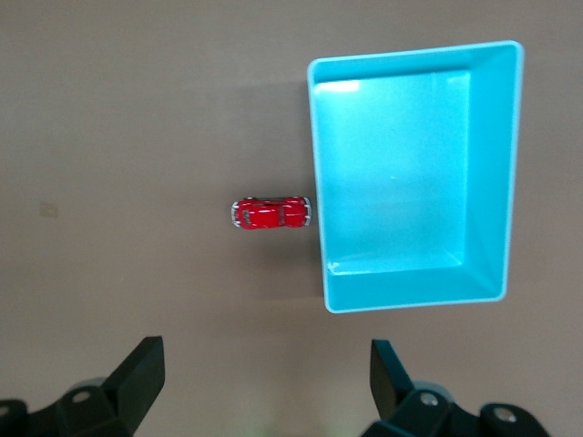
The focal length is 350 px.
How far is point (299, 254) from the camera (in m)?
0.56
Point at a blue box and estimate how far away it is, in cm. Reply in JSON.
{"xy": [415, 127], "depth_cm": 50.5}
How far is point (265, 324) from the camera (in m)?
0.59
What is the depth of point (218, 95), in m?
0.50
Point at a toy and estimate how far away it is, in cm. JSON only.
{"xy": [251, 213], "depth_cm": 50.8}
